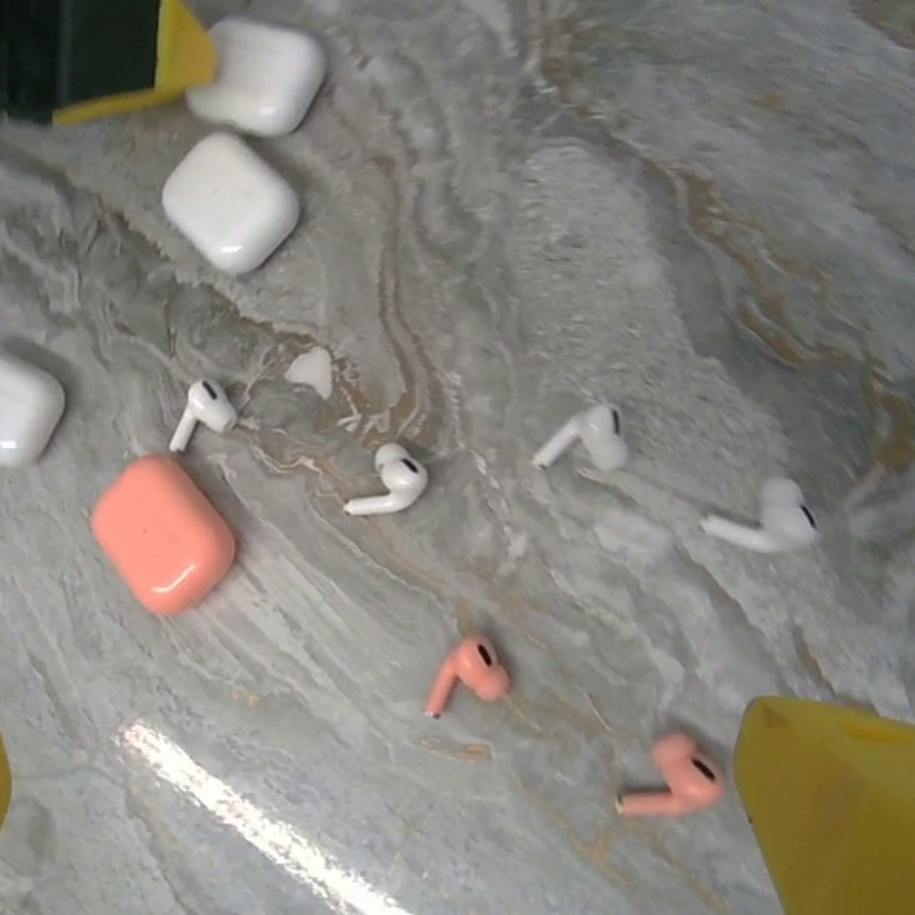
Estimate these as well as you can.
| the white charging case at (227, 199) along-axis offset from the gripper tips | 25 centimetres. |
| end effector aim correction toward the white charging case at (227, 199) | Left: 6 centimetres, up: 3 centimetres. |
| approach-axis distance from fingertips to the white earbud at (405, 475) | 16 centimetres. |
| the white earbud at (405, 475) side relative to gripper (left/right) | Right. |
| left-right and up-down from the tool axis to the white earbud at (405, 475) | Right: 1 centimetre, down: 5 centimetres. |
